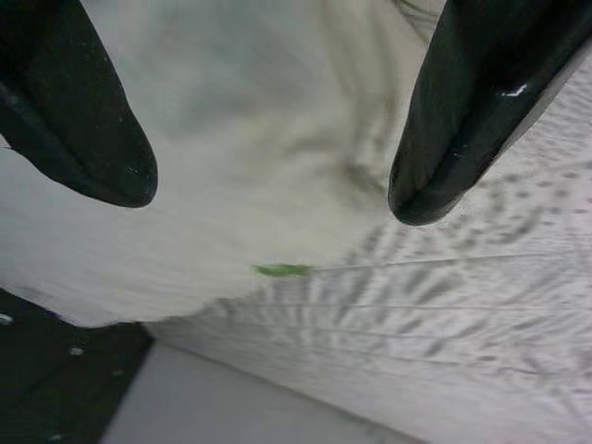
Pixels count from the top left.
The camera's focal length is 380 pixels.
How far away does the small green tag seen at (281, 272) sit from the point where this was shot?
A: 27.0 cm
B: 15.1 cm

A

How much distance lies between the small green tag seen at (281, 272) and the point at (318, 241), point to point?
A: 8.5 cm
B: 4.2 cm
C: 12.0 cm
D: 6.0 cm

B

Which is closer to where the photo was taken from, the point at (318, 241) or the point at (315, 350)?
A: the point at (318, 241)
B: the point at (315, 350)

A

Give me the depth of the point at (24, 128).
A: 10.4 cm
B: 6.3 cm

B

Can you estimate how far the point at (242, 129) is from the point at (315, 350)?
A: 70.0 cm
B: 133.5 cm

A

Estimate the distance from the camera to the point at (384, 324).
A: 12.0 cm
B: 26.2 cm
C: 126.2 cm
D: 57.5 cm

D

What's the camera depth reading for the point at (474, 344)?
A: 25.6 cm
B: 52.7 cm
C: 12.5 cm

B

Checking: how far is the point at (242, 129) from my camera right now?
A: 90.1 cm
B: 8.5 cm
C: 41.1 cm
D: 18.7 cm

D

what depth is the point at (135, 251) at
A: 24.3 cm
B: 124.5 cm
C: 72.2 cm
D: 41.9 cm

A

